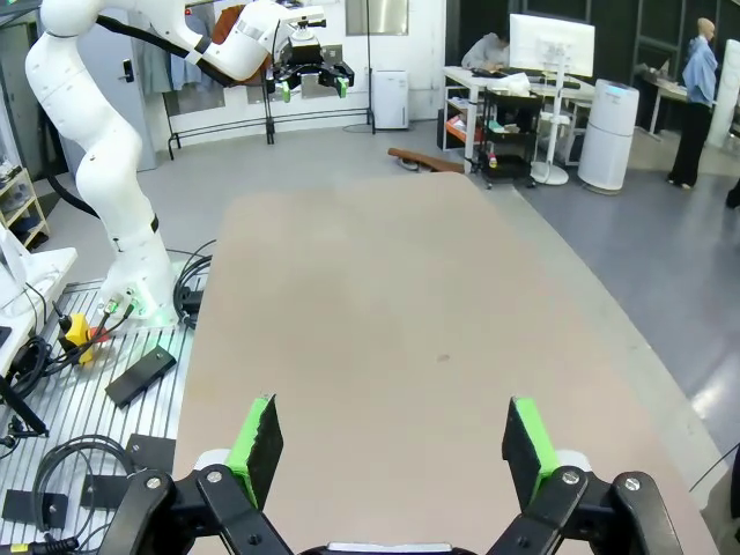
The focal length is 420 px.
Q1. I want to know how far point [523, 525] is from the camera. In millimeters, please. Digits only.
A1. 77

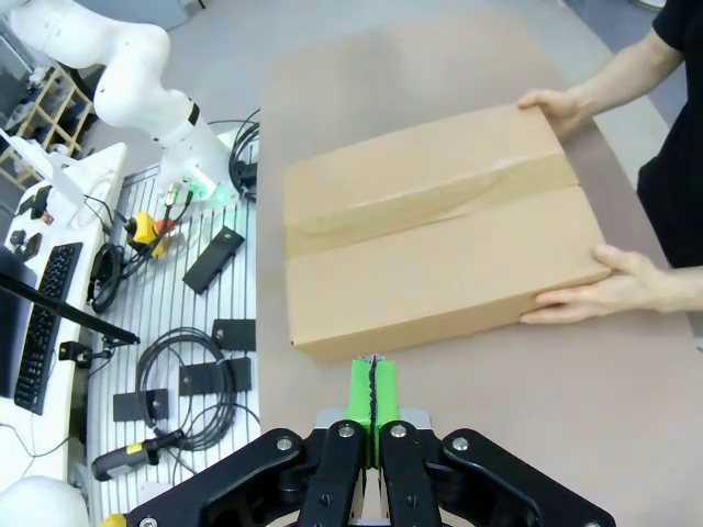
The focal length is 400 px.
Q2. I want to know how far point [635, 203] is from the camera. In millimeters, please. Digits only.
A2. 482

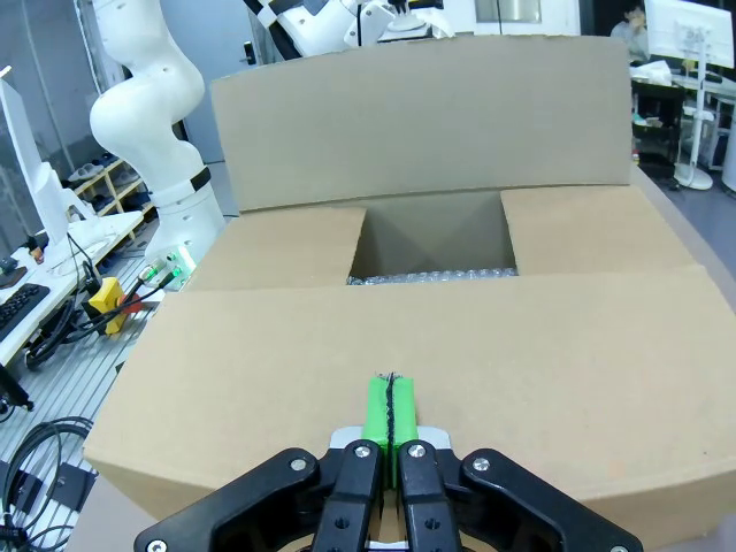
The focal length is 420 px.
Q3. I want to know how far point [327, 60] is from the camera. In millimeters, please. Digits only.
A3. 287

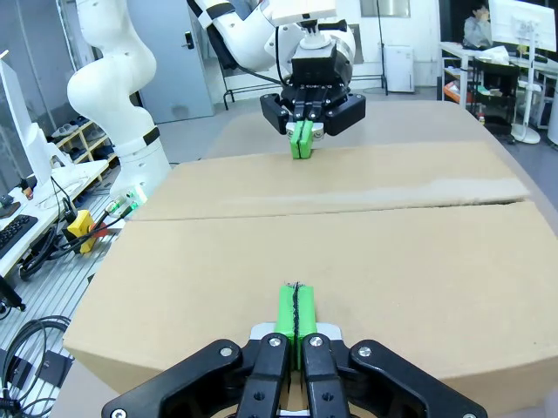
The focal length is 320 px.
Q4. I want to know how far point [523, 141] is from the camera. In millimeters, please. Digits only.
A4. 2243

